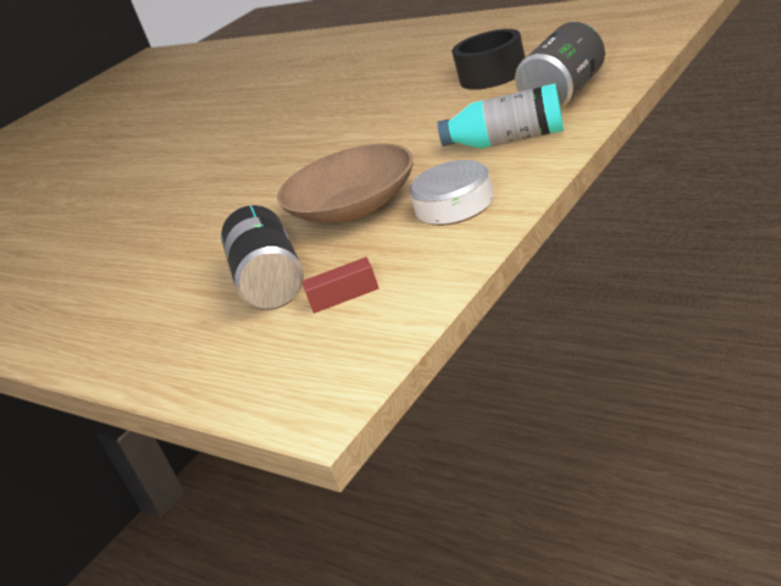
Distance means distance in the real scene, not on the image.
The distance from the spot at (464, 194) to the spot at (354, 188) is 187 millimetres.
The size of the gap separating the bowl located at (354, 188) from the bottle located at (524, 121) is 51 millimetres.
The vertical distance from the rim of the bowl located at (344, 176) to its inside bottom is 33 millimetres.
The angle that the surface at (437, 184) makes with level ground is 0 deg.
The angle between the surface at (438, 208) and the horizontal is 90 deg.
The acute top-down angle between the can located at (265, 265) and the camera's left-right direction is 73 deg.
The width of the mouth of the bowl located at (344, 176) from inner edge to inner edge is 149 millimetres.
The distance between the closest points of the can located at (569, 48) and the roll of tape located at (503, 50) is 64 millimetres.
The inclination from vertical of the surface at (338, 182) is 57 deg.
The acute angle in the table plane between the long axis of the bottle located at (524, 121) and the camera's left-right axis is 7 deg.
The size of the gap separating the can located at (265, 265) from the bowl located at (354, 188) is 14 millimetres.
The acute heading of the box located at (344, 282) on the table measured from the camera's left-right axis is 14 deg.
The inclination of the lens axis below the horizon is 30 deg.
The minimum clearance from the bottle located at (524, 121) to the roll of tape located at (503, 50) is 164 millimetres.
